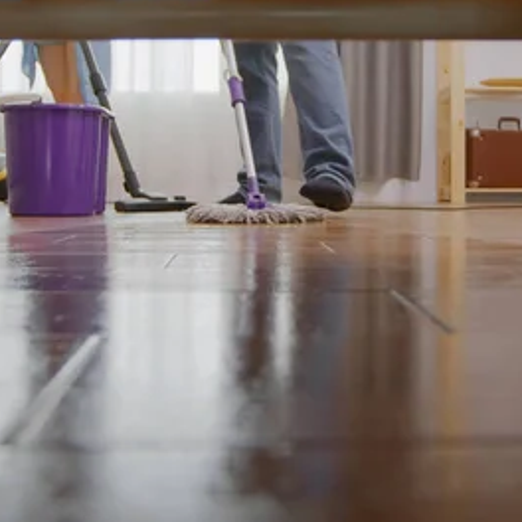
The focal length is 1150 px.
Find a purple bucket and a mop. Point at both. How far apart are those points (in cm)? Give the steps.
Purple bucket: at (56, 159), depth ≈ 328.3 cm
Mop: at (244, 139), depth ≈ 303.1 cm
Gap across the image ≈ 54.1 cm
Depth gap = 328.3 - 303.1 = 25.2 cm
Straight-line distance = √(gap across the image² + depth gap²) = √(54.1² + 25.2²) = 59.7 cm
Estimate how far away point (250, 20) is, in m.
1.74
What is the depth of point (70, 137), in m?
3.30
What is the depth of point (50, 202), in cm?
328.3
